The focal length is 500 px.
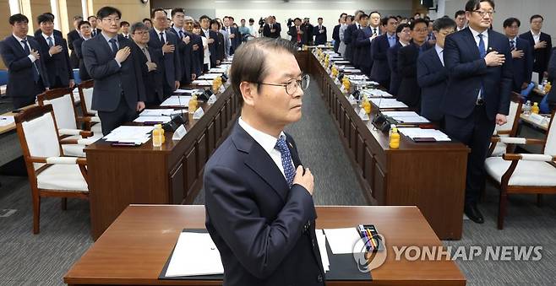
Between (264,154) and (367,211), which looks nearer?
(264,154)

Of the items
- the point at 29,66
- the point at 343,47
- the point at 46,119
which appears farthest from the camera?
the point at 343,47

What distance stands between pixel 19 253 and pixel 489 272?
2945 mm

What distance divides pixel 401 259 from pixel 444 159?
5.61ft

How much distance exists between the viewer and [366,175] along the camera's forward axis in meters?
4.13

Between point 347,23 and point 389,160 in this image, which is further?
point 347,23

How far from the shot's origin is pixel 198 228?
1.87 m

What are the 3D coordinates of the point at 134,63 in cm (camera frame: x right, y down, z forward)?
(-130, -72, 452)

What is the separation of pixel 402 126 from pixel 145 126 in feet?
6.44

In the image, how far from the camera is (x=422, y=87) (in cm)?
426

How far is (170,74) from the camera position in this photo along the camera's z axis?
19.5ft

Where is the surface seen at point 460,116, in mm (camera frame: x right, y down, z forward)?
(1290, -191, 3498)

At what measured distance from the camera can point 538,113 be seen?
15.3 ft

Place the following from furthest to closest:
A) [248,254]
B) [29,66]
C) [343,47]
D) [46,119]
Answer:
[343,47]
[29,66]
[46,119]
[248,254]

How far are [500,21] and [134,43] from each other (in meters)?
9.68

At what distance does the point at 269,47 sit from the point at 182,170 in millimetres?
2604

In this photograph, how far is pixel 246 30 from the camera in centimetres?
1802

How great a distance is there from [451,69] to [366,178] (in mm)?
1158

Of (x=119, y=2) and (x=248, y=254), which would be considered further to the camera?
(x=119, y=2)

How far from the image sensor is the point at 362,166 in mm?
4309

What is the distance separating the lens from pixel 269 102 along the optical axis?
3.62 ft

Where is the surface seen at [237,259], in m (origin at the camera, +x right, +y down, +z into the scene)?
(-0.09, 0.27, 1.13)

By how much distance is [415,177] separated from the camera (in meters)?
3.23
